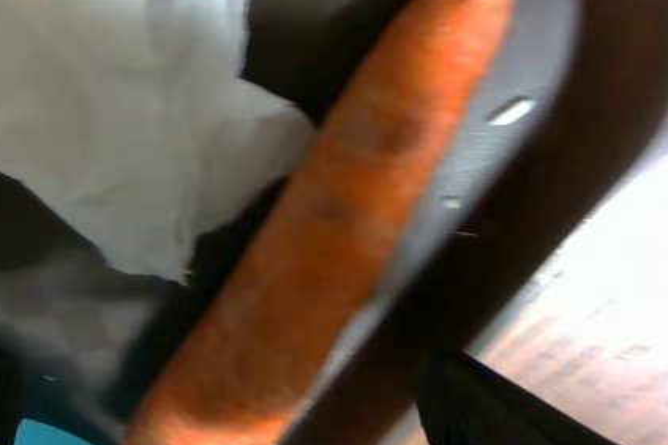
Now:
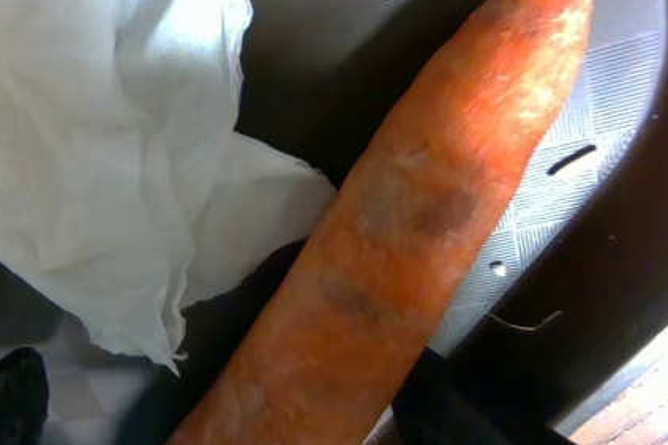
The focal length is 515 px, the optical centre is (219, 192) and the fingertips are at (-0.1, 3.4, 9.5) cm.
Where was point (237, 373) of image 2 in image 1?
[235, 284]
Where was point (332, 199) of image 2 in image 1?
[314, 136]
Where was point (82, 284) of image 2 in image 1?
[105, 212]
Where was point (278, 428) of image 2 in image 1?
[270, 321]
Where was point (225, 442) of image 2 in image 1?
[225, 338]
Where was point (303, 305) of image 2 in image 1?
[292, 218]
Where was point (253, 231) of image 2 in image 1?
[251, 163]
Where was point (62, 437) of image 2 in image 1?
[73, 368]
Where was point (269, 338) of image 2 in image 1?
[264, 249]
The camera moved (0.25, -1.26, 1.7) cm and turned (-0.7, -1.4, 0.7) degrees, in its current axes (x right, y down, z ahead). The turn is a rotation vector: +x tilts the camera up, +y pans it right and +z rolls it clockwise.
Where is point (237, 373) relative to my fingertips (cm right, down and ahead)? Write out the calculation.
Same point in image 1: (235, 284)
Lens distortion: small
Corrected for the turn = (235, 284) rotated by (0.7, 1.4, -0.7) degrees = (249, 277)
Parallax in y = 277 - 373 = -96 px
Pixels from centre = 277 - 192 = 85 px
Depth = (focal length * move down - pixels from centre * move ahead) / parallax = (515 * (-1.26) - 85 * 1.7) / (-96) = (-648.9 - 144.5) / (-96) = -793.4 / (-96) = 8.3 cm
Right of the camera = (x - centre x) * depth / focal length = (237 - 219) * 8.3 / 515 = 0.3 cm
Down from the camera = (y - centre y) * depth / focal length = (373 - 192) * 8.3 / 515 = 2.9 cm
From the fingertips = (right, down, depth) - fingertips = (0.3, 2.9, 8.3) - (-0.1, 3.4, 9.5) = (0.4, -0.5, -1.2) cm
Between the fingers? yes
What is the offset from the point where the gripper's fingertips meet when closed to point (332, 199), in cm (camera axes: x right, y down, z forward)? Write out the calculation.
Same point in image 1: (314, 136)
Lens distortion: small
Corrected for the turn = (314, 136) rotated by (0.7, 1.4, -0.7) degrees = (326, 128)
Parallax in y = 128 - 199 = -71 px
Pixels from centre = 128 - 192 = -64 px
Depth = (focal length * move down - pixels from centre * move ahead) / parallax = (515 * (-1.26) - (-64) * 1.7) / (-71) = (-648.9 - (-108.8)) / (-71) = -540.1 / (-71) = 7.6 cm
Right of the camera = (x - centre x) * depth / focal length = (332 - 219) * 7.6 / 515 = 1.7 cm
Down from the camera = (y - centre y) * depth / focal length = (199 - 192) * 7.6 / 515 = 0.1 cm
From the fingertips = (right, down, depth) - fingertips = (1.7, 0.1, 7.6) - (-0.1, 3.4, 9.5) = (1.8, -3.3, -1.9) cm
Between the fingers? no
